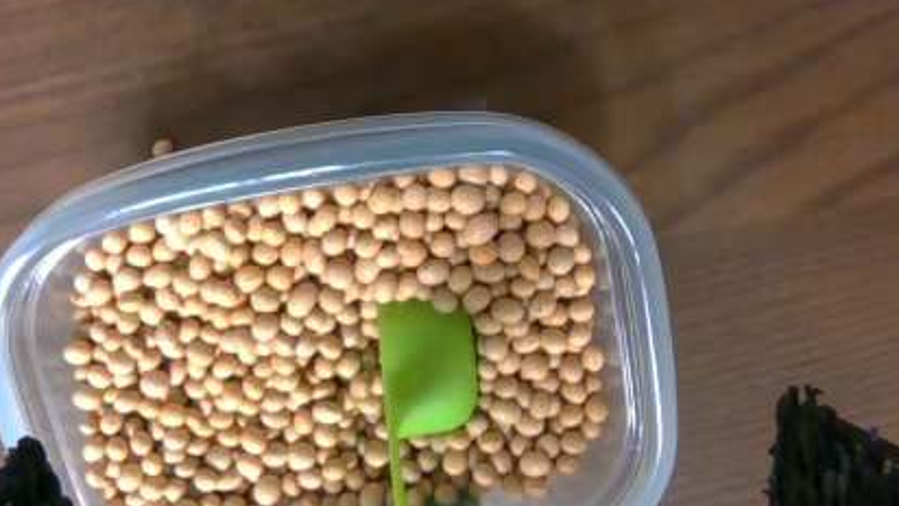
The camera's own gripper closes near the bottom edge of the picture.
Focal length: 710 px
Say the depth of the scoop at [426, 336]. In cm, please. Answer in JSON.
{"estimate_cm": 17.5}
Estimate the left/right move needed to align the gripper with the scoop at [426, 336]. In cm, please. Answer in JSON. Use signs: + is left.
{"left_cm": -0.8}
